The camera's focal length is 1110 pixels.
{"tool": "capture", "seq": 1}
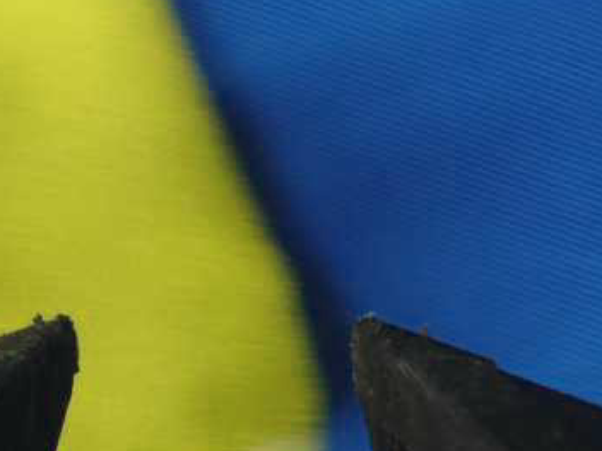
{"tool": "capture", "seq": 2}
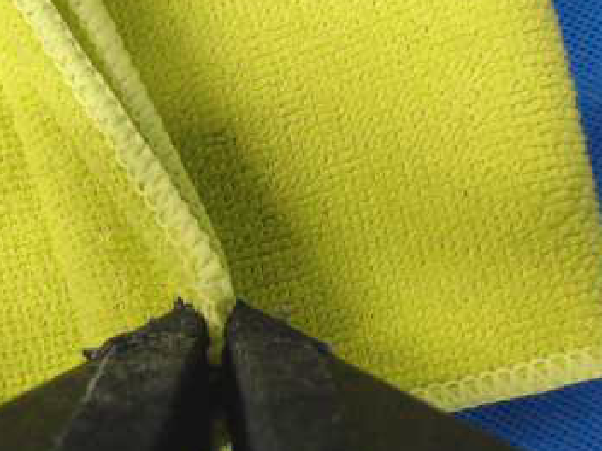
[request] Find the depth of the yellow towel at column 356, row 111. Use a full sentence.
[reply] Seen from the camera, the yellow towel at column 356, row 111 lies at a depth of 7.5 in.
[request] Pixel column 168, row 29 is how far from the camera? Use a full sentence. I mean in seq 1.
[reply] Judging by eye, pixel column 168, row 29 is 9.4 in from the camera.
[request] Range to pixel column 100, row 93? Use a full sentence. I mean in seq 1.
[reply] The distance from the camera to pixel column 100, row 93 is 9.1 in.
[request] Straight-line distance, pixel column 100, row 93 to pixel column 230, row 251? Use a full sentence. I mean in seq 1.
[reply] The distance of pixel column 100, row 93 from pixel column 230, row 251 is about 1.7 in.
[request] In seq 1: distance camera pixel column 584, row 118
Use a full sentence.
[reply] From the lens, pixel column 584, row 118 is about 9.4 in away.
